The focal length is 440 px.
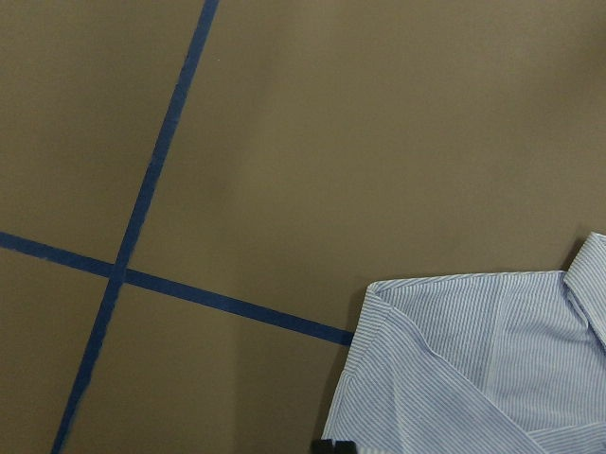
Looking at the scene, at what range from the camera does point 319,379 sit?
0.305 metres

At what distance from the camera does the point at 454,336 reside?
0.315 meters

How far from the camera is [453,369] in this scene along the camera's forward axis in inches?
12.26

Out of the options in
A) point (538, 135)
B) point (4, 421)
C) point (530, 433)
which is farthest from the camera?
point (538, 135)

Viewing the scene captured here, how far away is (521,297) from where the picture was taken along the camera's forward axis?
1.047ft

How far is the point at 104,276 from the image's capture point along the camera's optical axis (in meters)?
0.302

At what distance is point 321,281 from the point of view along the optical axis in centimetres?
31.3

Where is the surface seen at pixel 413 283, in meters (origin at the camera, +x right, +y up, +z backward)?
(0.079, -0.039, -0.316)

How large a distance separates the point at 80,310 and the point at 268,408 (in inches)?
5.64

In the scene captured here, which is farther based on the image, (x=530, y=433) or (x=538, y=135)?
(x=538, y=135)

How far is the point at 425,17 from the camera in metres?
0.340

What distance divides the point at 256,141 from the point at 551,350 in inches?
10.34

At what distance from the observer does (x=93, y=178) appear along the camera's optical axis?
30.9 centimetres

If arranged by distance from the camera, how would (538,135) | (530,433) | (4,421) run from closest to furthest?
(4,421)
(530,433)
(538,135)

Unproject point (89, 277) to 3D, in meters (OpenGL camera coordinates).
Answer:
(-0.146, -0.033, -0.301)

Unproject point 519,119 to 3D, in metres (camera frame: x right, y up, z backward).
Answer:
(0.165, 0.084, -0.336)

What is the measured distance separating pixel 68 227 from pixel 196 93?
5.12 inches

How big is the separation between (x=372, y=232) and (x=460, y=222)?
0.217ft

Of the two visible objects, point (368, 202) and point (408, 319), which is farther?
point (368, 202)

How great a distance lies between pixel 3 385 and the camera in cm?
29.0

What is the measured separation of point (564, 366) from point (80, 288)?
34.7 cm

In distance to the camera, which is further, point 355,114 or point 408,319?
point 355,114

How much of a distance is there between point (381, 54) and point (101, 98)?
0.208 meters
